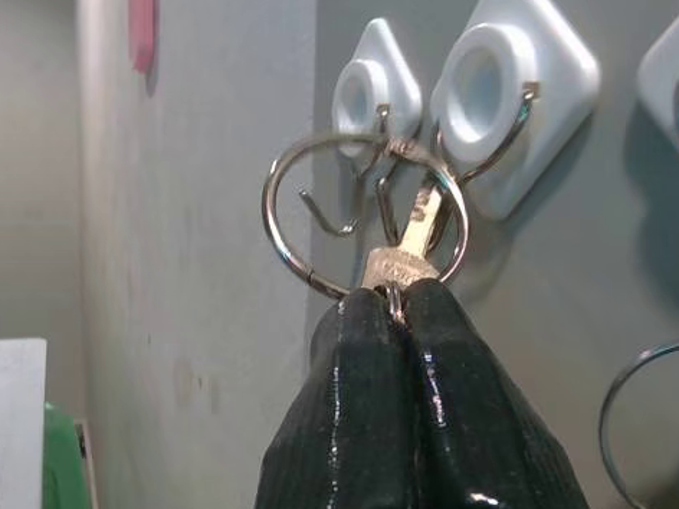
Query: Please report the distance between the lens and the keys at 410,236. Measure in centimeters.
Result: 13.8cm
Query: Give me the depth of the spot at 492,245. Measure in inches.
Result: 5.4in
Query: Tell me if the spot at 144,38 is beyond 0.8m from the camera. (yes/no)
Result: No
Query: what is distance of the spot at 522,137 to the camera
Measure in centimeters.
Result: 12.3cm
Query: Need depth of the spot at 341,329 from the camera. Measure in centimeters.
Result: 7.6cm
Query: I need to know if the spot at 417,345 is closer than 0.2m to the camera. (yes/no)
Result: Yes
